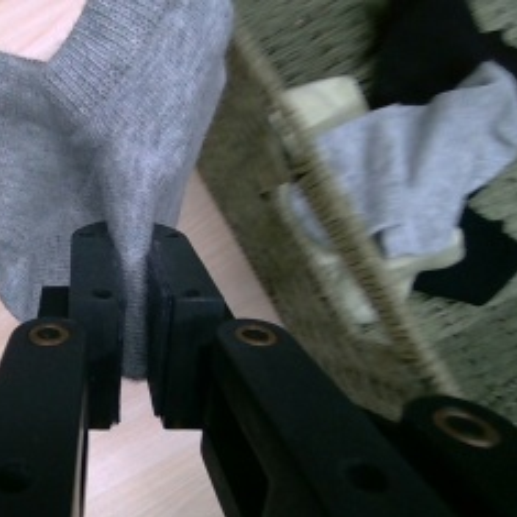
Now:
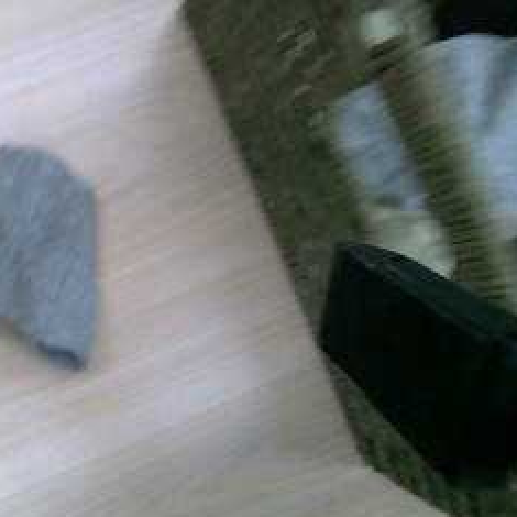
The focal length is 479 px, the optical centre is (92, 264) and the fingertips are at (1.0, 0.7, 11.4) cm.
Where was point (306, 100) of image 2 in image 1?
[258, 182]
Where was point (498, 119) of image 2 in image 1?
[420, 174]
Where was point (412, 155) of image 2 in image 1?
[331, 236]
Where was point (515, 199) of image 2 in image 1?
[447, 232]
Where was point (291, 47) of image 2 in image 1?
[239, 145]
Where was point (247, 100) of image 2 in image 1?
[217, 173]
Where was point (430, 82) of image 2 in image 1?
[329, 189]
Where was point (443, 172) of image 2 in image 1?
[352, 250]
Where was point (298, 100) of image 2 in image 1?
[252, 181]
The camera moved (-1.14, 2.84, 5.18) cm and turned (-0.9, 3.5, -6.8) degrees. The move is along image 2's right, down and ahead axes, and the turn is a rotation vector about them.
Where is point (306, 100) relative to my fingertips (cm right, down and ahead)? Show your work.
In image 1: (258, 182)
Lens distortion: small
With the camera's turn undone = (258, 182) rotated by (0.9, -3.5, 6.8) degrees = (235, 194)
Parallax in y = 194 - 100 = 94 px
Pixels from centre = 194 - 264 = -70 px
Depth = (focal length × move down - pixels from centre × move ahead) / parallax = (479 × 2.84 - (-70) × 5.18) / 94 = (1360.36 - (-362.6)) / 94 = 1722.96 / 94 = 18.3 cm
Right of the camera = (x - centre x) × depth / focal length = (306 - 92) × 18.3 / 479 = 8.2 cm
Down from the camera = (y - centre y) × depth / focal length = (100 - 264) × 18.3 / 479 = -6.3 cm
Offset = (right, down, depth) - fingertips = (8.2, -6.3, 18.3) - (1.0, 0.7, 11.4) = (7.2, -7.0, 6.9) cm
Between the fingers? no
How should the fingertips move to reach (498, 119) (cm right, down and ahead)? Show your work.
In image 1: (420, 174)
Lens distortion: small
With the camera's turn undone = (420, 174) rotated by (0.9, -3.5, 6.8) degrees = (388, 206)
Parallax in x = 388 - 498 = -110 px
Pixels from centre = 388 - 92 = 296 px
Depth = (focal length × move right - pixels from centre × move ahead) / parallax = (479 × (-1.14) - 296 × 5.18) / (-110) = (-546.06 - 1533.28) / (-110) = -2079.34 / (-110) = 18.9 cm
Right of the camera ≈ 16.2 cm
Down from the camera ≈ -5.8 cm
Offset = (right, down, depth) - fingertips = (16.2, -5.8, 18.9) - (1.0, 0.7, 11.4) = (15.2, -6.5, 7.5) cm
Between the fingers? no
